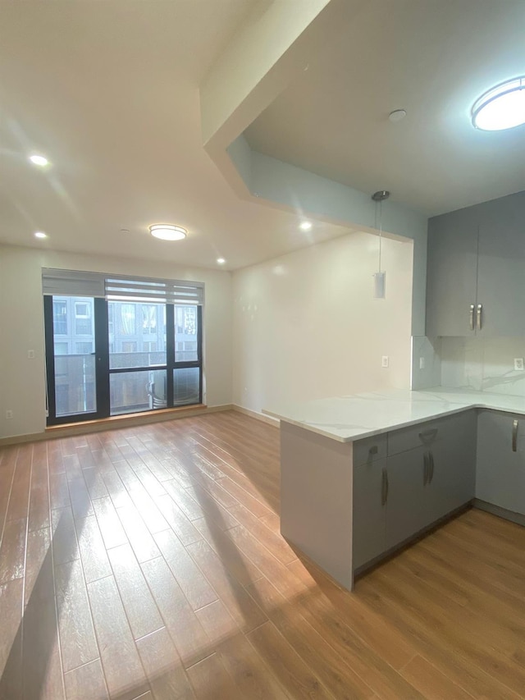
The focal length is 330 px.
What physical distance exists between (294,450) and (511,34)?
2148 mm

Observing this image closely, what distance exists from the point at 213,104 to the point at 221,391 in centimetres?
501

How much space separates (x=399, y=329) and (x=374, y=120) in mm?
1952

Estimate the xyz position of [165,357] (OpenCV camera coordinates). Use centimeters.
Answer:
(-168, 13, 561)

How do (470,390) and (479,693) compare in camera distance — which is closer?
(479,693)

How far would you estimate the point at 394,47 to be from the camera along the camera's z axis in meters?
1.26

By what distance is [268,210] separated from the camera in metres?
2.91

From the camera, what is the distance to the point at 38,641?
1523 mm

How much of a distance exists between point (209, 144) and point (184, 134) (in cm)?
52

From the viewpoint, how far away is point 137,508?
2.67 meters

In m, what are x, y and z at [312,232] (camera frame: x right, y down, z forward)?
(0.55, -1.31, 3.62)

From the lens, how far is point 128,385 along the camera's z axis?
17.4 ft

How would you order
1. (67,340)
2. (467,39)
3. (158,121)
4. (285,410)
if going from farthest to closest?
1. (67,340)
2. (285,410)
3. (158,121)
4. (467,39)

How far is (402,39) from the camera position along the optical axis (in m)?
1.22

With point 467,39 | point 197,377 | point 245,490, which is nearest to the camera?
point 467,39

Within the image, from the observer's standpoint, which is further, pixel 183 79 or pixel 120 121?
pixel 120 121

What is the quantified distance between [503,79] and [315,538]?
2.52 meters

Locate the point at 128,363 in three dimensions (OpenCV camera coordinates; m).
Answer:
(-2.18, 0.23, 5.28)

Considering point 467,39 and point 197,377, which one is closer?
point 467,39

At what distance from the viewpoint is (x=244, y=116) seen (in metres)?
1.27

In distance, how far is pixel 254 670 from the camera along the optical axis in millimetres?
1376

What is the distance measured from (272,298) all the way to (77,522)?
11.9 ft

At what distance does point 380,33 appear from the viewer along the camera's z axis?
1195 mm
